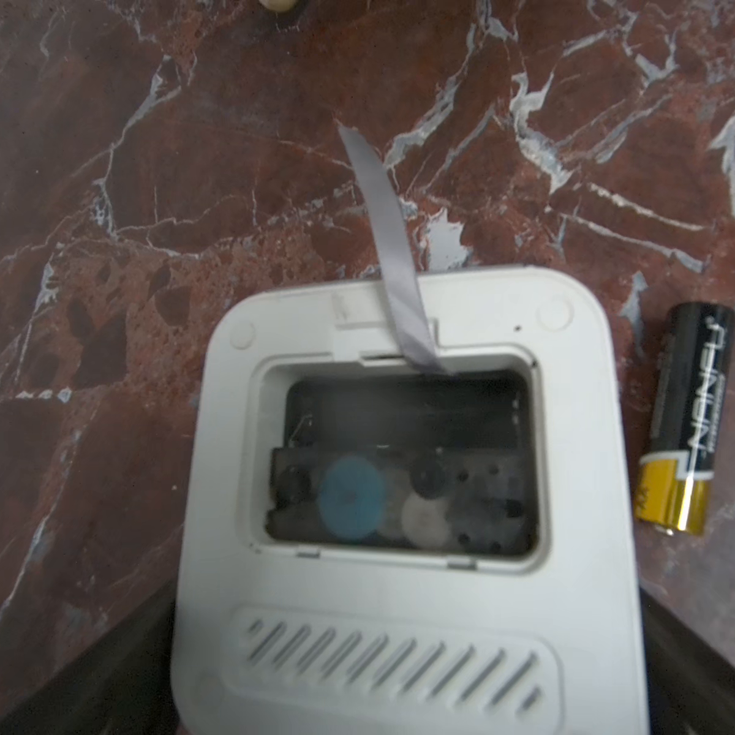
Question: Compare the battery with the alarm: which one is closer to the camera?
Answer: the alarm

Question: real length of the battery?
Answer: 4.9 centimetres

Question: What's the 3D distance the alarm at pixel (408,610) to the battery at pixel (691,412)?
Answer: 7.2 centimetres

